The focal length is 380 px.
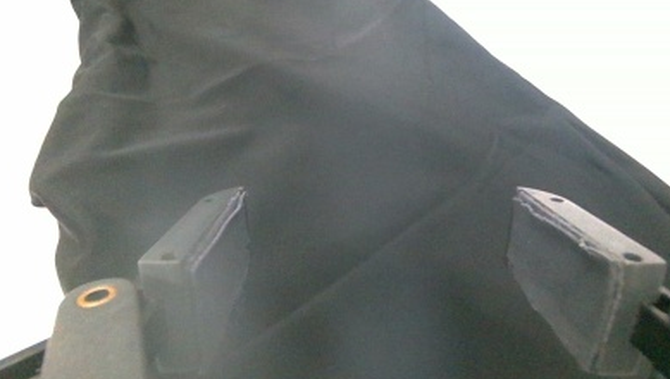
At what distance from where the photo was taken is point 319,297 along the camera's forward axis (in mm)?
130

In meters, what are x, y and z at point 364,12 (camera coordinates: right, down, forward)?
(0.017, -0.100, 0.209)

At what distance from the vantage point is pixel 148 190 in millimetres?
167

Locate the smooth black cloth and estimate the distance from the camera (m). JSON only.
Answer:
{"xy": [324, 109], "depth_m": 0.177}

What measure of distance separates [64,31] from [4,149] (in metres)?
0.092

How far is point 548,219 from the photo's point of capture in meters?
0.078

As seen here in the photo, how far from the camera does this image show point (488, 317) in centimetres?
12.2

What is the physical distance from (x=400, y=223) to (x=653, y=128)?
0.382ft

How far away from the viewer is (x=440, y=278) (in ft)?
0.427

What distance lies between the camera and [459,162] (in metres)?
0.154

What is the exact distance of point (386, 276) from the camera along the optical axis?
132 millimetres

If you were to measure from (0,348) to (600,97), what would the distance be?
0.256m

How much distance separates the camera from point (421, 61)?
0.188 meters

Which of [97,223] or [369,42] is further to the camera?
[369,42]

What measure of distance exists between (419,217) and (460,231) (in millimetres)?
16

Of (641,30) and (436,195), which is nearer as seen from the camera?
(436,195)

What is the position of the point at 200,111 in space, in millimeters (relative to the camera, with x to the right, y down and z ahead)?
(-67, -39, 189)

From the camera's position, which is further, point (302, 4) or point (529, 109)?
point (302, 4)
